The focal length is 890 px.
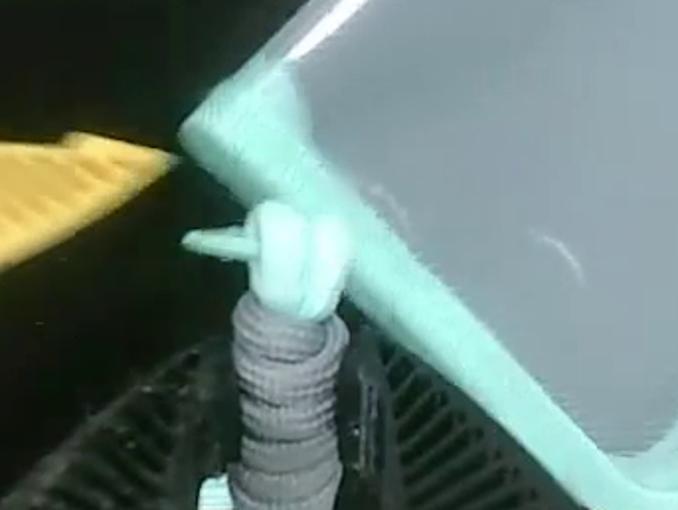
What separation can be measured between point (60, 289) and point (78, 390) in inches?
0.86

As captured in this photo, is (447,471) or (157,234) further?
(157,234)

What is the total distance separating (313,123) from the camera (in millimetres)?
187

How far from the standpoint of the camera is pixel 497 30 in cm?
18.8

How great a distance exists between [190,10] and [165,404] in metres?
0.096

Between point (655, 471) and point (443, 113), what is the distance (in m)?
0.091

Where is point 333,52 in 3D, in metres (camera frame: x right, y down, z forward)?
(-0.001, -0.042, 0.186)

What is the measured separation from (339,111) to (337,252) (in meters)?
0.065

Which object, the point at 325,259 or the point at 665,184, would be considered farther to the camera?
the point at 665,184

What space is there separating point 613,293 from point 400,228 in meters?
0.050

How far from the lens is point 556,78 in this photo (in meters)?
0.190

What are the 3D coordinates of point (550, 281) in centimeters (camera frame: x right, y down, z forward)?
(4.7, 0.6, 19.5)

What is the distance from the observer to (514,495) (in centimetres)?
10.0

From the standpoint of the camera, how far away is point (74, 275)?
0.188 meters

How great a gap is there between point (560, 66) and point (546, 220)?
3.3 centimetres

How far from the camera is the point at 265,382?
126mm

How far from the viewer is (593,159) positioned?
19.3 cm

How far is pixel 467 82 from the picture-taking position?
0.189m

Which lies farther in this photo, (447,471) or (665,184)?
(665,184)

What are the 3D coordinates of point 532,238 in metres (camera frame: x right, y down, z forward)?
(0.042, -0.004, 0.194)

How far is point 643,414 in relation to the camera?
199 millimetres
